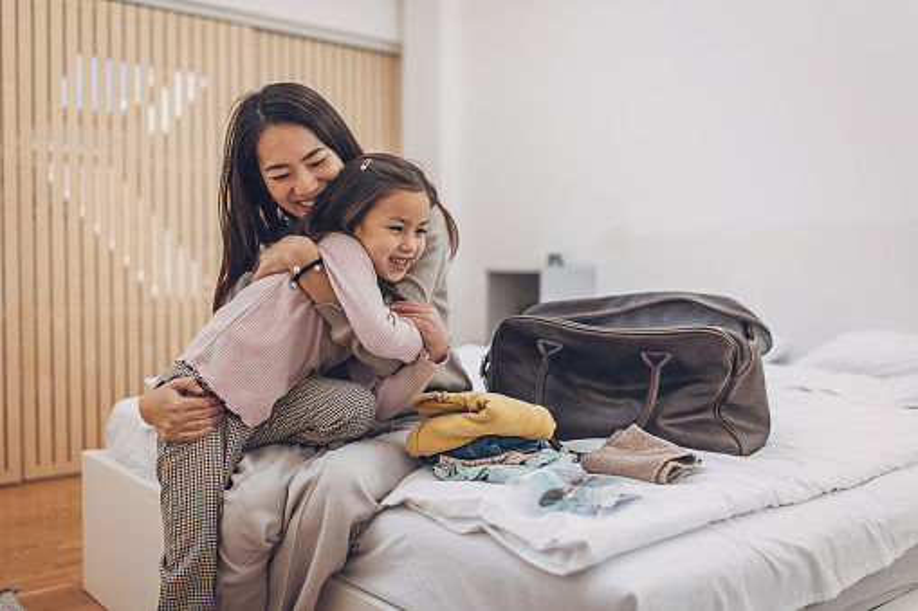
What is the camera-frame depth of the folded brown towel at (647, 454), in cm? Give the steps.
Opposite edges: (585, 453), (690, 470)
Actual size across the view ≈ 17.7 cm
Size in pixels = √((690 − 585)² + (470 − 453)²) = 106 px
Focal length ≈ 810 px
Distance = focal length × actual size / size in pixels = 810 × 17.7 / 106 = 135.3 cm
